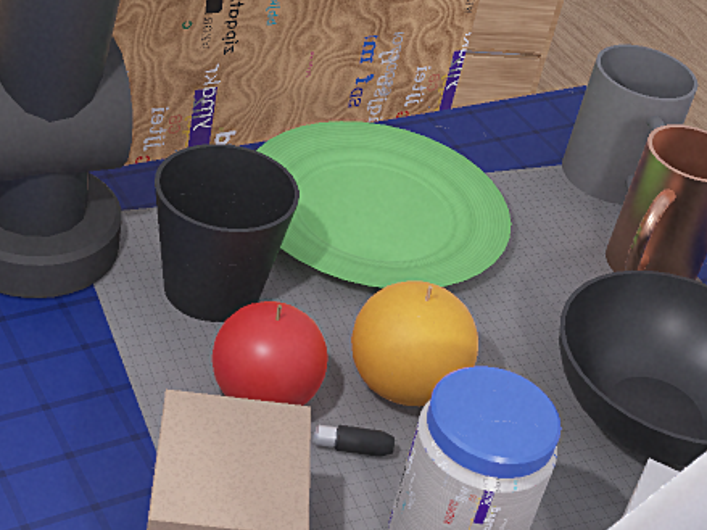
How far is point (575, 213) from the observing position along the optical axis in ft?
3.439

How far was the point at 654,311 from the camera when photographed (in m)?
0.920

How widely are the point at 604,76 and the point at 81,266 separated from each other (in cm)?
41.9

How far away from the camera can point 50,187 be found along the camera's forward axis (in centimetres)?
83.8

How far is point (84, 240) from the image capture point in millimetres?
866

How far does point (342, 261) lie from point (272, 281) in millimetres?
50

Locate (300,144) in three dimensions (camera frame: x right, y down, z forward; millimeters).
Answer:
(-40, -92, 1032)

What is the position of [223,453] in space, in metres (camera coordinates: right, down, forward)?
(-0.066, 0.096, 0.695)

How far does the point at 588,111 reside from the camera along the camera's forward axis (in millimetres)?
1046

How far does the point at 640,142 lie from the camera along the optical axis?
103.1 centimetres

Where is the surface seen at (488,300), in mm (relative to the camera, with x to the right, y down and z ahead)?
(94, 25, 948)

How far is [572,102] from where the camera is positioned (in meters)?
1.177

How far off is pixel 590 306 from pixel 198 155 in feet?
0.902

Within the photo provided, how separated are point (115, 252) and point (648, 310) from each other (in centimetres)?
35.8

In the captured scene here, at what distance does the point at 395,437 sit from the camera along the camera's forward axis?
2.728 ft

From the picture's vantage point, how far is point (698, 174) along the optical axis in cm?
99.4

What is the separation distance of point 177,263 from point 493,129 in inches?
14.48
